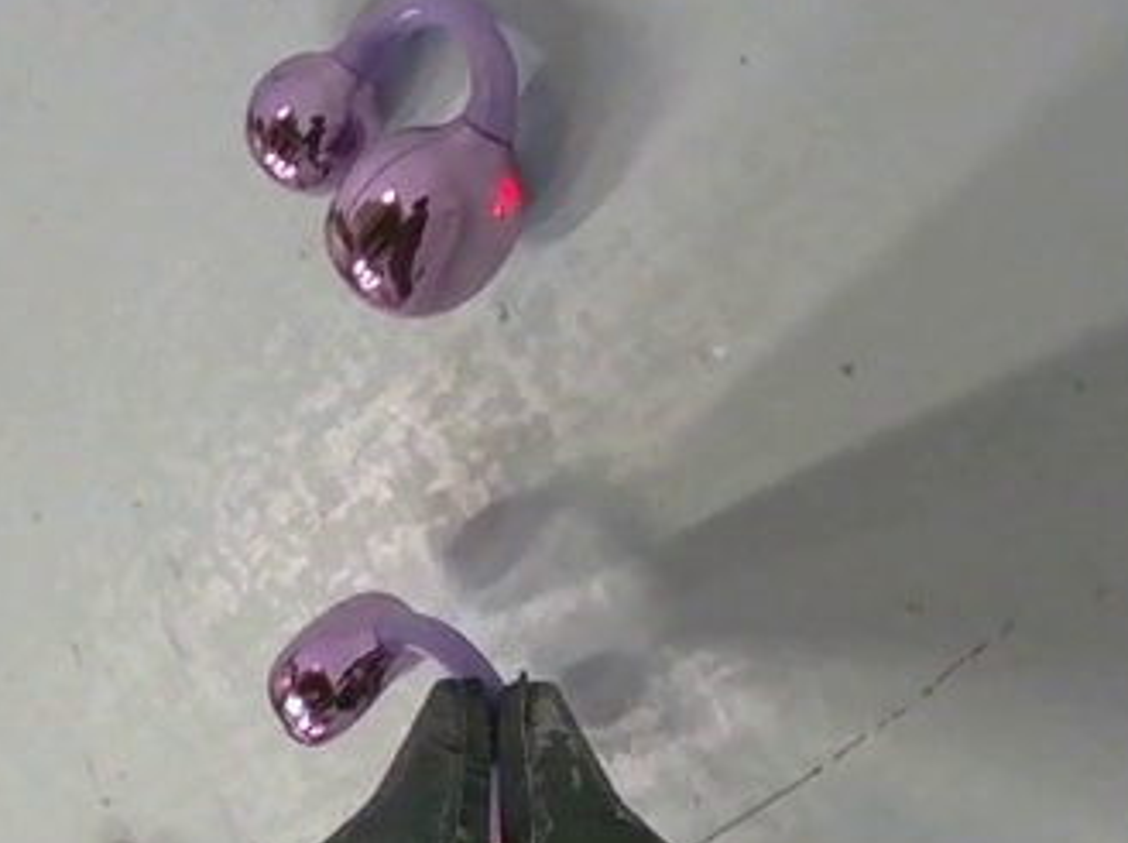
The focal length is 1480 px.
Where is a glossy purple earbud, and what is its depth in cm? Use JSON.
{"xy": [426, 190], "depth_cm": 12.6}
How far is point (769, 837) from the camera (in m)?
0.155
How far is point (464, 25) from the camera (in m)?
0.127
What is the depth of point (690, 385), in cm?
13.4
